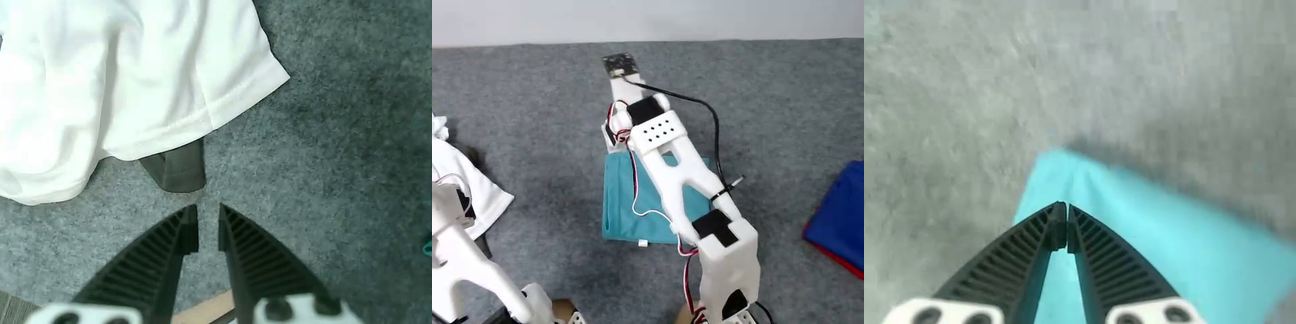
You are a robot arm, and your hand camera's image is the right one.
the spot at pixel (900, 131) depth (from camera) (inches): 8.2
the spot at pixel (884, 287) ↔ the teal shirt seen at (1167, 243) distance (inches): 8.0
the teal shirt seen at (1167, 243) depth estimate (inches): 7.7
the spot at pixel (1126, 104) depth (from camera) (inches): 7.7
depth of the spot at pixel (884, 287) (inches): 8.6
